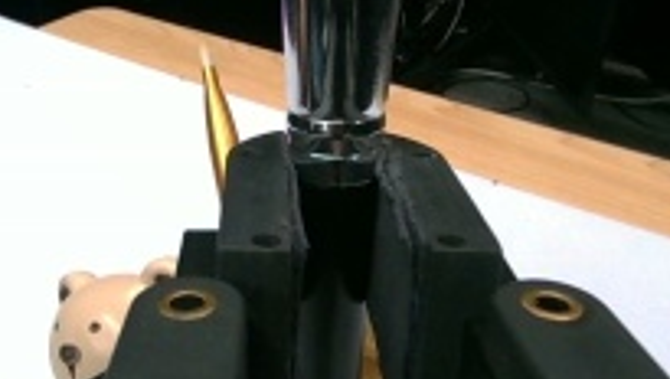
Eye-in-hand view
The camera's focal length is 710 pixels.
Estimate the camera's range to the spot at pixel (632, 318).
10.4 in
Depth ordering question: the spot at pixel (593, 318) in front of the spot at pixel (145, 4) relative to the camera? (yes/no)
yes
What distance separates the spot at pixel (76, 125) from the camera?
14.9 in
